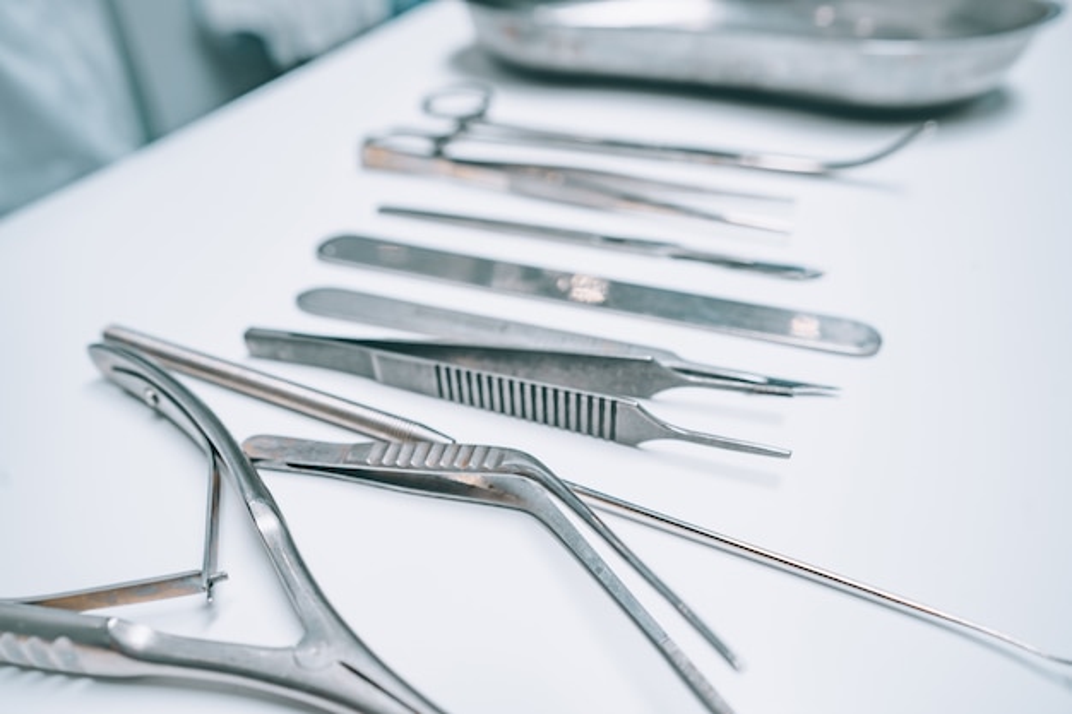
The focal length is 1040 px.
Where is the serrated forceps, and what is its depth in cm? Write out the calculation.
Location: (492, 389)
Opposite edges: (245, 333), (785, 456)
Size in the image = √((785 - 245)² + (456 - 333)²) = 554 px
Physical size ≈ 13.5 cm
Depth = focal length × physical size / size in the image = 1040 × 13.5 / 554 = 25.3 cm
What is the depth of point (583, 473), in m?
0.243
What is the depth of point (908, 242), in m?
0.320
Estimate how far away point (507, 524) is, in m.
0.234
